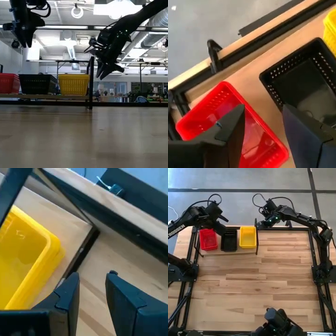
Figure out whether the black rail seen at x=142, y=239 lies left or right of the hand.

right

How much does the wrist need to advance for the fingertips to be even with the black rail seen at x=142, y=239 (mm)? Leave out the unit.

100

